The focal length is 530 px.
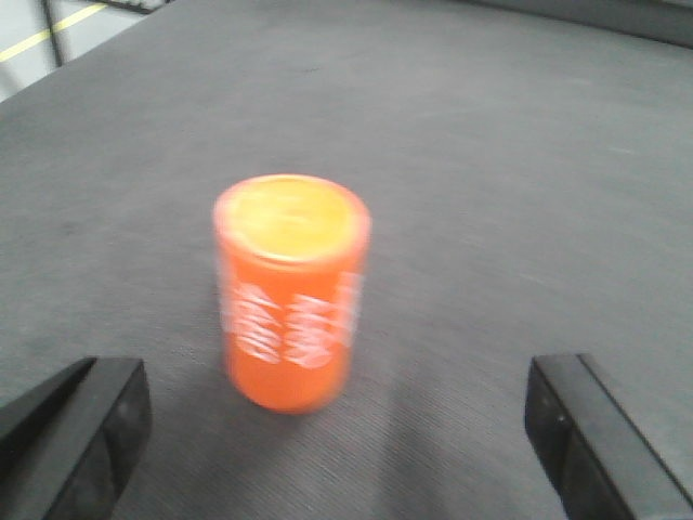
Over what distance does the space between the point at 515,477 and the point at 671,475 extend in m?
0.130

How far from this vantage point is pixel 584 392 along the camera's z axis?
0.098 m

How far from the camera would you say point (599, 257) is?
30.1 centimetres

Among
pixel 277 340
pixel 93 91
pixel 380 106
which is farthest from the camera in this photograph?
pixel 380 106

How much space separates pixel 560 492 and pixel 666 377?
18.1cm

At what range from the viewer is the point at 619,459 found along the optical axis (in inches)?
3.26

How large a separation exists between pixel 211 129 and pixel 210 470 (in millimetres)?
220

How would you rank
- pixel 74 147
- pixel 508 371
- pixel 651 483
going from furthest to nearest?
pixel 74 147, pixel 508 371, pixel 651 483

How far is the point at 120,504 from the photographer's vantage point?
0.558ft

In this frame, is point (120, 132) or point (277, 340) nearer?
point (277, 340)

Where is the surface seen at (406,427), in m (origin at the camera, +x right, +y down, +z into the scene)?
(0.027, 0.072, 0.205)

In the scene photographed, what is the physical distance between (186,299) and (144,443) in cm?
12.4

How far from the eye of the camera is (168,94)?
36.9 cm

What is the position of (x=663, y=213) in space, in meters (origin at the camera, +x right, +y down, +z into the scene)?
(0.208, -0.015, 0.345)

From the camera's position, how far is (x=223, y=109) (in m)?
0.362

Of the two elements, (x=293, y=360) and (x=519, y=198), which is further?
(x=519, y=198)

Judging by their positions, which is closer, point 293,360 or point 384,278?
point 293,360

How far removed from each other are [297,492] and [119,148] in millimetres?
220

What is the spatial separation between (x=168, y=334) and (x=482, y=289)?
0.490 ft

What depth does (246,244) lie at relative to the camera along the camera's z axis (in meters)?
0.154

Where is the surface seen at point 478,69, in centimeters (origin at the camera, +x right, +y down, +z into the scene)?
(12.6, -14.7, 47.4)

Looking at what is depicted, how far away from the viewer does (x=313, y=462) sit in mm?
189

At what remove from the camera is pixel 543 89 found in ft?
1.519
